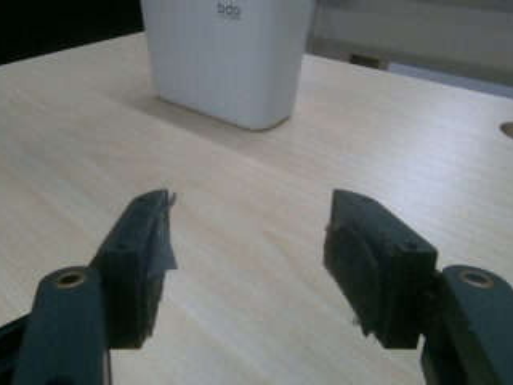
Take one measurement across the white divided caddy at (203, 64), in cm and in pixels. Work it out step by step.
Actual span ≈ 14.0 cm
Edge pixels: (151, 64), (300, 64)
Span in pixels = 300 - 151 = 149 px
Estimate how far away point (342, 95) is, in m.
0.37
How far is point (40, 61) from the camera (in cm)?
44.9
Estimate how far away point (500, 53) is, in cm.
118.6
